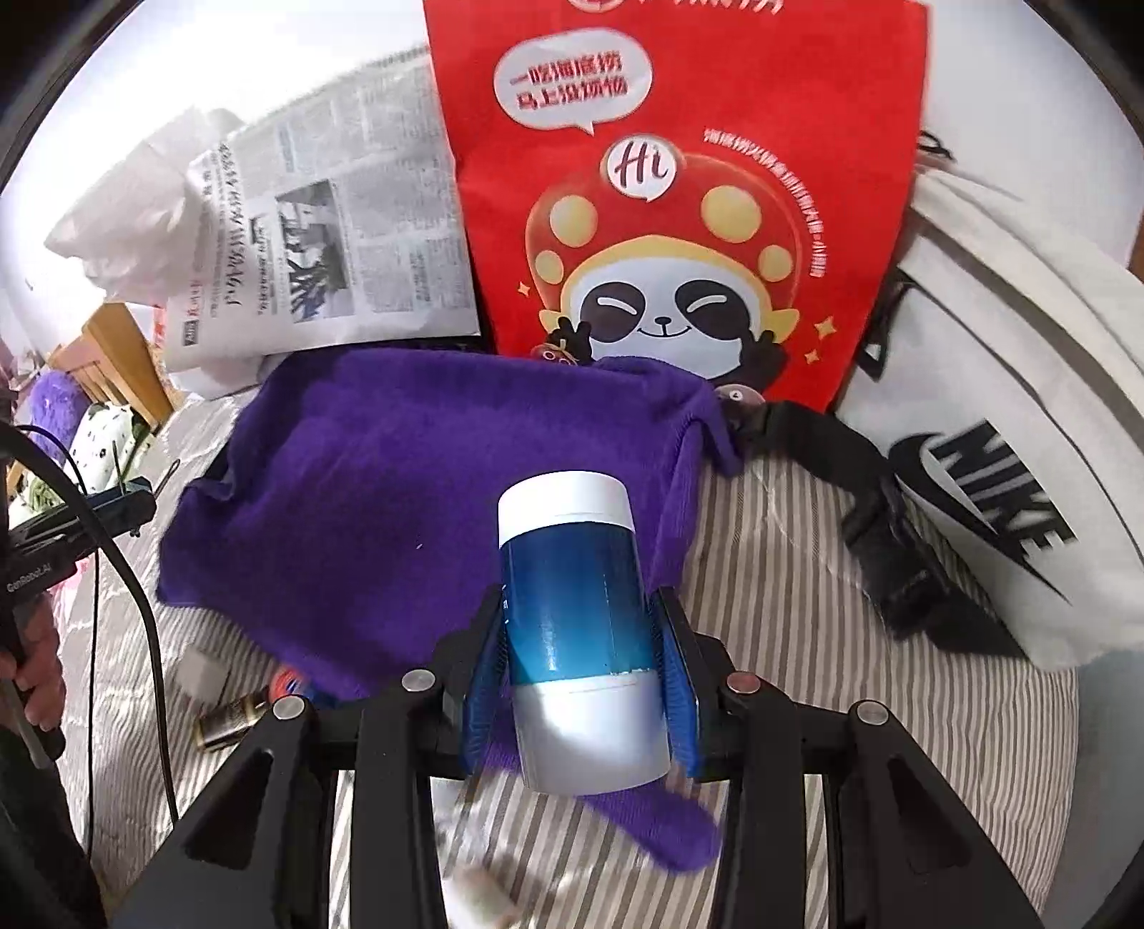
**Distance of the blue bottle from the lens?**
9.3 cm

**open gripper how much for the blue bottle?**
3.4 cm

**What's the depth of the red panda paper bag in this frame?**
17.4 cm

